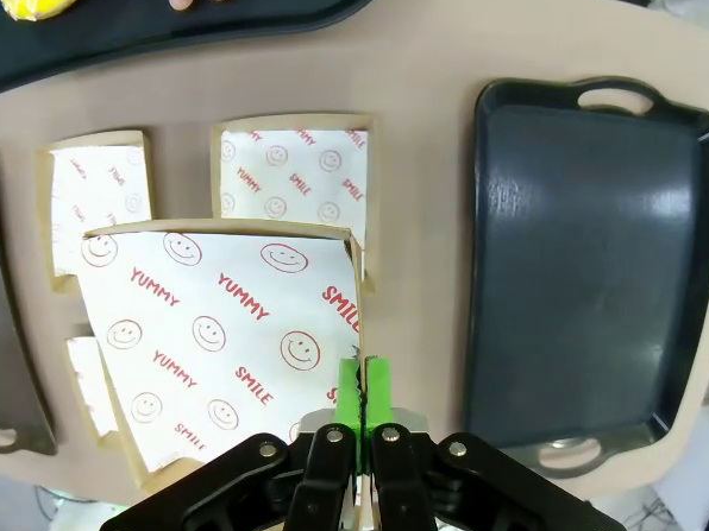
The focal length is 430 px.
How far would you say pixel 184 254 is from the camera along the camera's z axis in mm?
152

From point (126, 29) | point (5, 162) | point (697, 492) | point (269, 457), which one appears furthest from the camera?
point (697, 492)

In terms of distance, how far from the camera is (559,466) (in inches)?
16.48

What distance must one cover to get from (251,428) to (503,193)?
0.931ft

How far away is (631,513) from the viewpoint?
65.23 inches

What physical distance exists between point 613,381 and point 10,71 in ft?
2.407

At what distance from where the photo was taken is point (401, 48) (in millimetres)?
326

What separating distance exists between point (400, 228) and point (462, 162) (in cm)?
7.8

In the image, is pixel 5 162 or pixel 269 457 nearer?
pixel 269 457

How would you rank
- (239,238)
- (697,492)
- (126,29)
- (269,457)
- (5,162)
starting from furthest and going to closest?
1. (697,492)
2. (5,162)
3. (126,29)
4. (239,238)
5. (269,457)

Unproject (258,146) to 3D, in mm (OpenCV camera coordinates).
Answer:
(-80, -99, 346)

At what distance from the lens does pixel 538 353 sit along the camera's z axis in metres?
0.396

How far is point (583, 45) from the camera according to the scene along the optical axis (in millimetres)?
321

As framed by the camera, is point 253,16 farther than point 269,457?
Yes

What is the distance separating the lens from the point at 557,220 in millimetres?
360

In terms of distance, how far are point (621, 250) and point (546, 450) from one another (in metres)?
0.239

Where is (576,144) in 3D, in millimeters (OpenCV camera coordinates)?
(199, -109, 342)

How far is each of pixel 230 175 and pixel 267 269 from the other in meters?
0.233

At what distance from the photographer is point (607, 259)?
1.215 feet

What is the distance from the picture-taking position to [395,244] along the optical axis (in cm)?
37.2

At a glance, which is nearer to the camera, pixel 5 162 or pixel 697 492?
pixel 5 162

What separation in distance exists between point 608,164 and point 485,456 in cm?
35.3

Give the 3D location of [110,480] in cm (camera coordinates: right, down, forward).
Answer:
(-32.5, 28.6, 45.9)
